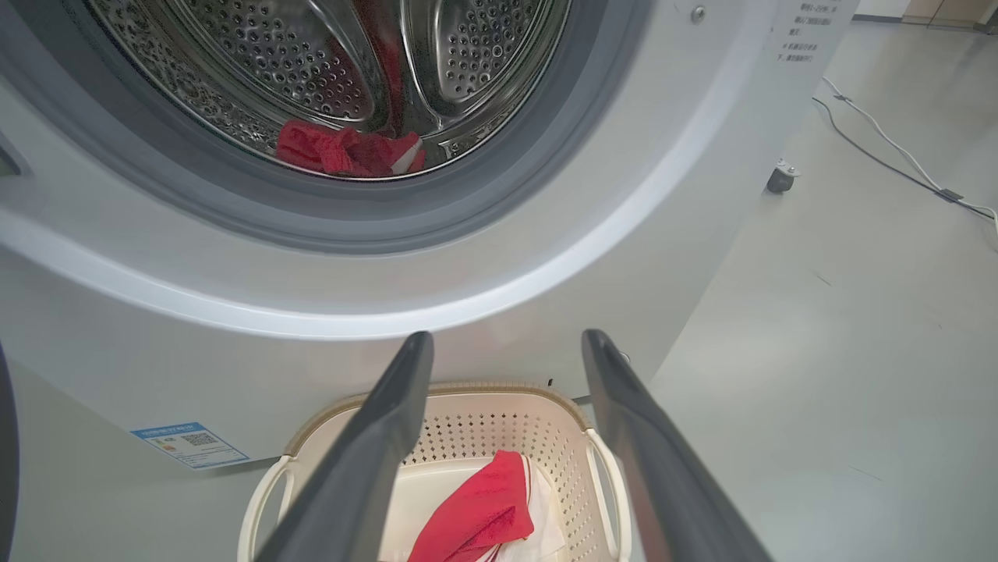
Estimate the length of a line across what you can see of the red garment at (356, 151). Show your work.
Physical size ≈ 9.3 cm
Edge pixels: (277, 143), (401, 156)
Size in the image = √((401 - 277)² + (156 - 143)²) = 125 px
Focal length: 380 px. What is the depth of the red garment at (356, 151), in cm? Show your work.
Depth = focal length × physical size / size in the image = 380 × 9.3 / 125 = 28.3 cm
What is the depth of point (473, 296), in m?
0.308
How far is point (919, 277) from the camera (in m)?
0.667
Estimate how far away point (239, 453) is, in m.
0.385
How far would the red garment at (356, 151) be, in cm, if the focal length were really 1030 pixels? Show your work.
Depth = focal length × physical size / size in the image = 1030 × 9.3 / 125 = 76.6 cm
